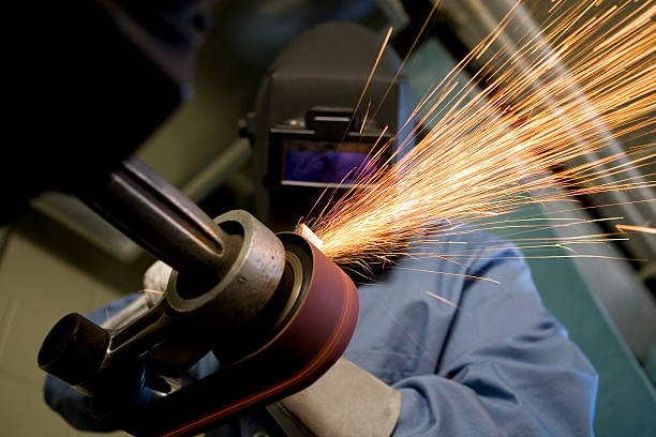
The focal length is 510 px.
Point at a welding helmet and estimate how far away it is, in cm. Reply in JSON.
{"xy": [324, 119], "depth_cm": 58.2}
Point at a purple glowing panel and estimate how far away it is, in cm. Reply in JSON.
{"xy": [325, 162], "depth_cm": 60.9}
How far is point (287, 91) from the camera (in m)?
0.646
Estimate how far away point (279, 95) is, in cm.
64.8
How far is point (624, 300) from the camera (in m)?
0.704
